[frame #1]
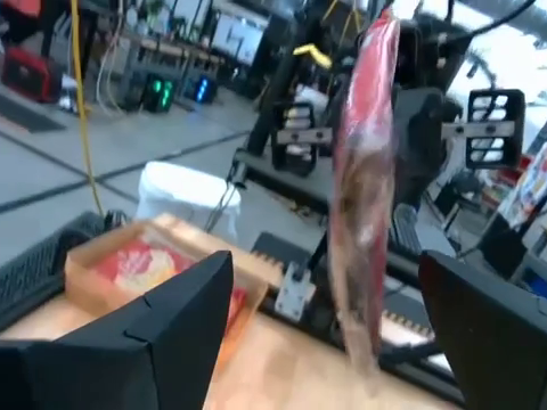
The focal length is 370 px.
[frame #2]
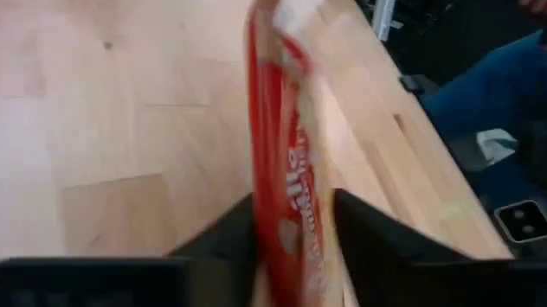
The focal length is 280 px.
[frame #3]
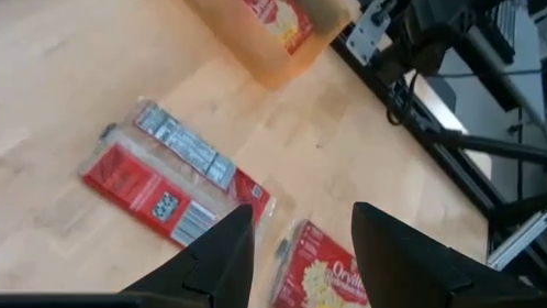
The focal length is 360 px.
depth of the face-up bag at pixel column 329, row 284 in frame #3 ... 0.39 m
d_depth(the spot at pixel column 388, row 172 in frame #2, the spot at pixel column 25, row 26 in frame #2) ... 0.12 m
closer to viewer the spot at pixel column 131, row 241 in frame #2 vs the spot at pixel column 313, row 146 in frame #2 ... the spot at pixel column 313, row 146 in frame #2
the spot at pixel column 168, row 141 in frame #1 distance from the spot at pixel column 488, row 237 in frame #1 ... 3.95 m
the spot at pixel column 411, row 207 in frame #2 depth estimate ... 0.27 m
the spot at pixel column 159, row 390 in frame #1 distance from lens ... 0.06 m
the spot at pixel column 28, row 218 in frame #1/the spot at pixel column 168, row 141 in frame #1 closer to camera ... the spot at pixel column 28, row 218 in frame #1
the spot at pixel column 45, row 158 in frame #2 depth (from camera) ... 0.13 m
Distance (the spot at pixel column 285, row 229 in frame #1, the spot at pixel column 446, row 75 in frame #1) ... 2.94 m
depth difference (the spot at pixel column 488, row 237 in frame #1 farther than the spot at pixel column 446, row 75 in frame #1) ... 4.07 m
